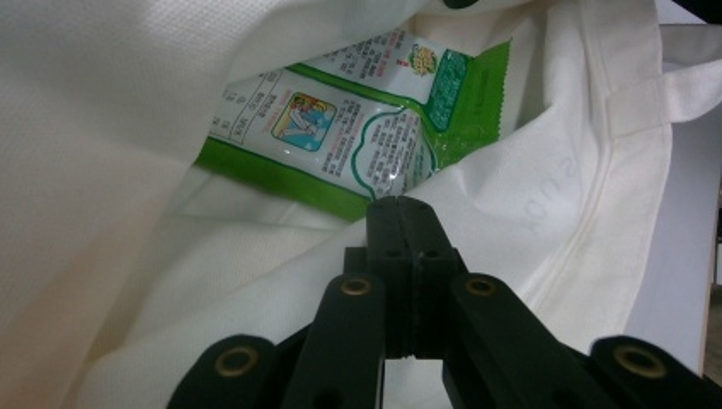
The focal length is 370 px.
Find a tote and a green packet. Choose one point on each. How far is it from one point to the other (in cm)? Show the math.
Tote: at (578, 179), depth ~ 15.3 cm
Green packet: at (338, 130), depth ~ 15.2 cm
Offset across the image ~ 10.2 cm
Depth offset = 15.3 - 15.2 = 0.1 cm
Total distance = sqrt(offset across the image**2 + depth offset**2) = sqrt(10.2**2 + 0.1**2) = 10.2 cm
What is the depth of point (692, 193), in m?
0.23
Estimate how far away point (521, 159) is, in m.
0.14
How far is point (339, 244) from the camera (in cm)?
9.9
